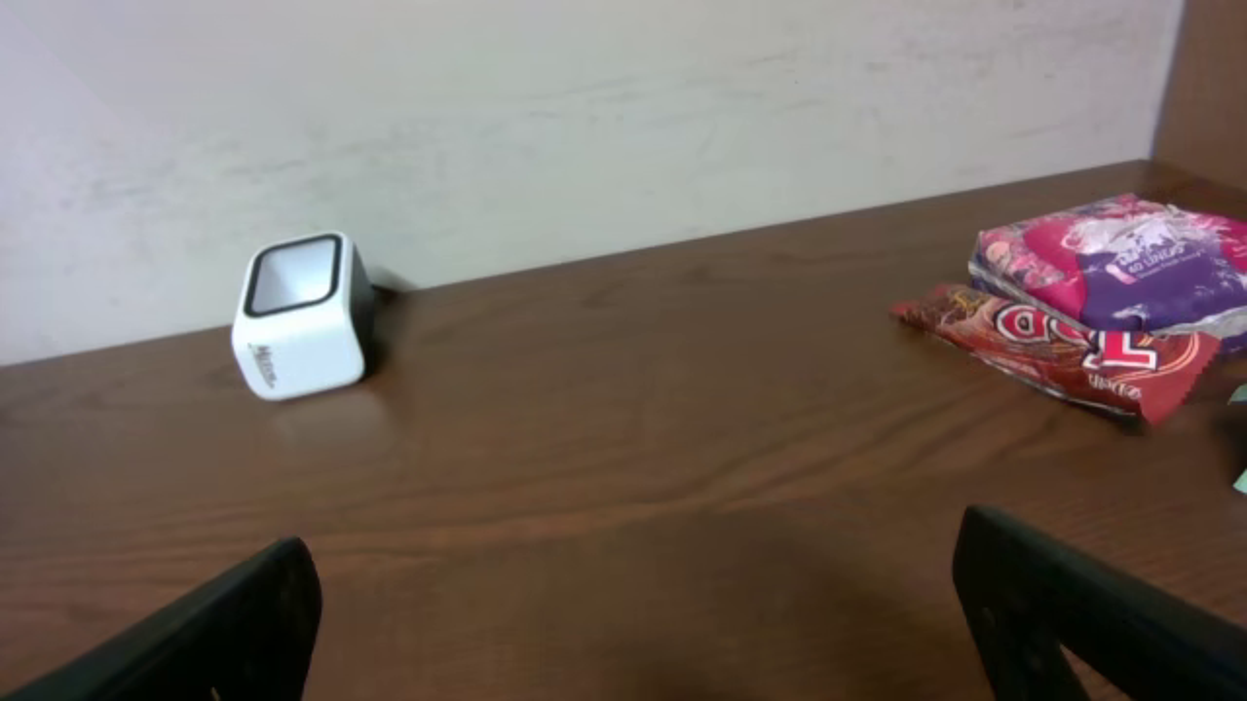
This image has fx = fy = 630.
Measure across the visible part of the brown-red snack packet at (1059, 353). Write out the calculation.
Actual span ≈ 15.9 cm
Endpoints: (908, 324), (1192, 380)
Span in pixels = √((1192 - 908)² + (380 - 324)²) = 289 px
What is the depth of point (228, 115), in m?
0.529
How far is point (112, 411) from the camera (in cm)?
51.4
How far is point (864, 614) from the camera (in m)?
0.261
